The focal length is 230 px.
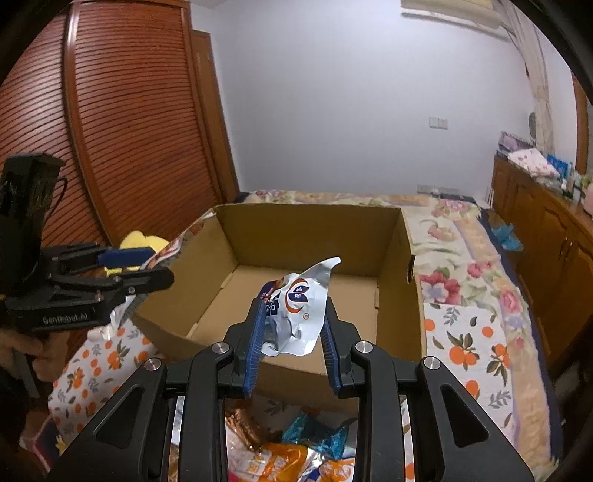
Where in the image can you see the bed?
(463, 334)

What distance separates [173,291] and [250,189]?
218.5cm

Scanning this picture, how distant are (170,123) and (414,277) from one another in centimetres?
113.9

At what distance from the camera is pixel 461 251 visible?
0.75 meters

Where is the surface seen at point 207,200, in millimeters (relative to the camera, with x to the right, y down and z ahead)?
(-462, -252, 1207)

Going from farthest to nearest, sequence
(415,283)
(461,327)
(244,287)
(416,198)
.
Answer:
(416,198) → (244,287) → (461,327) → (415,283)

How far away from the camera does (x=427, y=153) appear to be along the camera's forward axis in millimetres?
1556

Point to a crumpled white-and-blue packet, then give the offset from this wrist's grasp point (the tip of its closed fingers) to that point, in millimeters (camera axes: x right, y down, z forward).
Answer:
(297,315), offset (2, -5, -28)

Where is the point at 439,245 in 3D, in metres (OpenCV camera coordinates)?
(0.629, -0.002, 0.817)

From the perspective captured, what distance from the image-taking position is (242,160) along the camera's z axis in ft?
7.17

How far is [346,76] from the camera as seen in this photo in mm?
1424

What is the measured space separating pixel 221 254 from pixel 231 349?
1.098 ft

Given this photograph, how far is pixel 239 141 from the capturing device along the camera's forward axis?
2072 millimetres

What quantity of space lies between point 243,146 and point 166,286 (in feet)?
7.26

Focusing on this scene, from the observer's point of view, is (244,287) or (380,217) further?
(244,287)

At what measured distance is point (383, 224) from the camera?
0.30 metres

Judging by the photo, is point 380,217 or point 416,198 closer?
point 380,217

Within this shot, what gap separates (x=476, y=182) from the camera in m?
1.48

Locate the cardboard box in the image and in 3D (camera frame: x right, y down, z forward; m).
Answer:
[308,237], at (0.028, -0.012, 0.356)

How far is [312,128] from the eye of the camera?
1786mm
